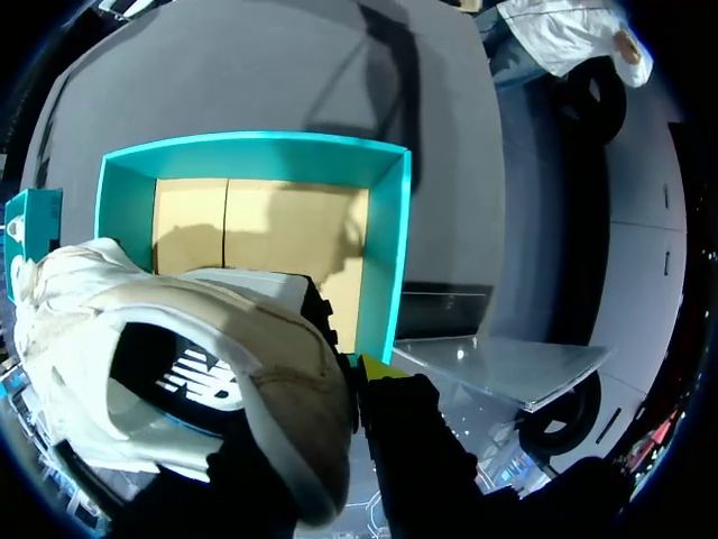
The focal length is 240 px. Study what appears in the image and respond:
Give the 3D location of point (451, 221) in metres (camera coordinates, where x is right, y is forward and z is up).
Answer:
(0.173, 0.379, 0.081)

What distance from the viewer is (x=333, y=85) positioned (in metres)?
0.310

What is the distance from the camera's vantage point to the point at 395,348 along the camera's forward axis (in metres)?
0.342

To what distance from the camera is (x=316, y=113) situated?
1.034 feet

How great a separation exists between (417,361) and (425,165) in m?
0.301

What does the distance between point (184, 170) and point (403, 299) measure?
394 millimetres

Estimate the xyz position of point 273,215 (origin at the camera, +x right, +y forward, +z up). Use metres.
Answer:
(-0.113, 0.326, 0.078)

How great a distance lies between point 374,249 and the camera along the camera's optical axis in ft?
1.007

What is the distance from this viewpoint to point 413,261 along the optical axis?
14.91 inches

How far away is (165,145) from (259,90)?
21.4 centimetres

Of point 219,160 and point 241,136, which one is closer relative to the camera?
point 241,136

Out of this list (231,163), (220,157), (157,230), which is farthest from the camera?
(157,230)

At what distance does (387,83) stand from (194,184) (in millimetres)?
366

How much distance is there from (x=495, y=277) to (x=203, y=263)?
52.7cm

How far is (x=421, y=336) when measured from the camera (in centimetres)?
40.4

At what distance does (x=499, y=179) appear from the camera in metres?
0.386

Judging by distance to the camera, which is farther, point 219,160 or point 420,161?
point 420,161

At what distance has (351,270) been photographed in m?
0.358

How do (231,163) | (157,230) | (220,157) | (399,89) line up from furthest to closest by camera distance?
(399,89), (157,230), (231,163), (220,157)

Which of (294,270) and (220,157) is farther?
(294,270)

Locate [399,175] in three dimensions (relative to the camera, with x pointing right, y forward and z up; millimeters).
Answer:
(48, 222, 93)

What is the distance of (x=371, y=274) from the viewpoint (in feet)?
1.015

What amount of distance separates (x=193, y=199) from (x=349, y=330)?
12.81 inches
